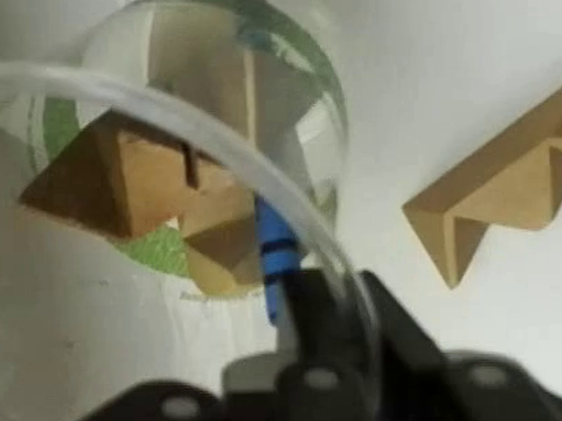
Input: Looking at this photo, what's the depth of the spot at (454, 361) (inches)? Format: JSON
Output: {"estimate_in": 5.3}
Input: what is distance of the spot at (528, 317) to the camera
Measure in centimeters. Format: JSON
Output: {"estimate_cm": 31.0}
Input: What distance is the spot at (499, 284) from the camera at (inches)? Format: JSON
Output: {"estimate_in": 12.0}
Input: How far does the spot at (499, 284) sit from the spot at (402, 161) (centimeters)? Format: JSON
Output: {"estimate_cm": 5.1}
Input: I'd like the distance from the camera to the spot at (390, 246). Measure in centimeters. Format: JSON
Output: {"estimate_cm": 30.1}
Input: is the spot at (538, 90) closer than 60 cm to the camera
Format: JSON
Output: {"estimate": true}
